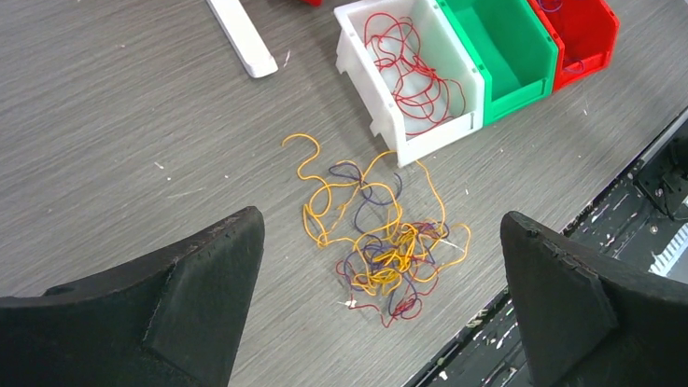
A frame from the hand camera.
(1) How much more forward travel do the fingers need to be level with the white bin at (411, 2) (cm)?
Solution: around 37.7 centimeters
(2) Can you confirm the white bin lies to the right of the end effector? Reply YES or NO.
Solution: YES
